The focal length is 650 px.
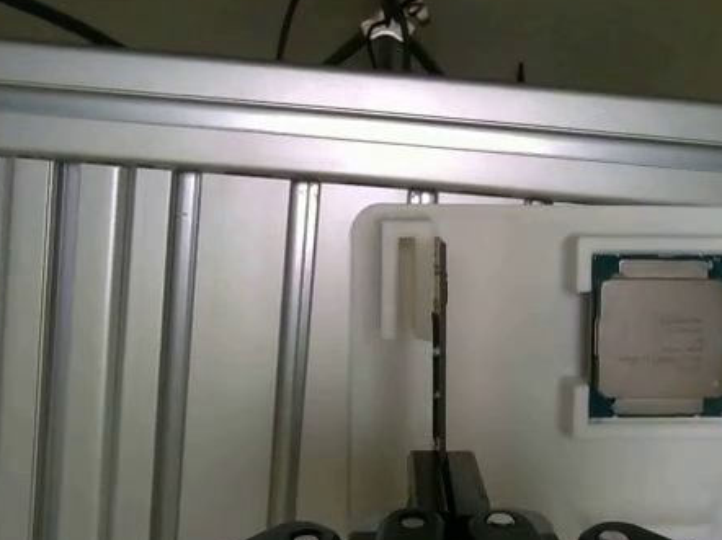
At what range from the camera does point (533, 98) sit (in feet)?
0.703

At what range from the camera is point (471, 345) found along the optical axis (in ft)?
0.700

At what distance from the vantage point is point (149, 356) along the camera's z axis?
223 millimetres

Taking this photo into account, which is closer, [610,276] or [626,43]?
[610,276]

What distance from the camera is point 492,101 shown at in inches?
8.43

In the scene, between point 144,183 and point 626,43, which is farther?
point 626,43

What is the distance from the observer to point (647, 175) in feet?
0.702

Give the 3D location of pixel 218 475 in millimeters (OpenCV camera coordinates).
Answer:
(-49, 70, 226)

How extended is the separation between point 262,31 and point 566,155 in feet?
3.054

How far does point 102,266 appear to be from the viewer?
0.724 ft

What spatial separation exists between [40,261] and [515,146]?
0.542 ft

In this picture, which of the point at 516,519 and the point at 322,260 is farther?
the point at 322,260

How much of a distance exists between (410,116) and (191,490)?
148mm

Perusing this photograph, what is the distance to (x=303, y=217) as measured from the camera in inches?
8.61

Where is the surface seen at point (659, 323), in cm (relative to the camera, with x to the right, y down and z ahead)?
(9.4, 1.7, 19.9)

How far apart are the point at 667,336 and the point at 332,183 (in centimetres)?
11.9

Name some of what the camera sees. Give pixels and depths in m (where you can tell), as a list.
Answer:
- white tray [528,485]: 0.216 m
- ram [438,351]
- white bracket [401,281]: 0.203 m
- processor chip [664,349]: 0.199 m
- aluminium rail [365,118]: 0.216 m

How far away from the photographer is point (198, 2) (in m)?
1.046
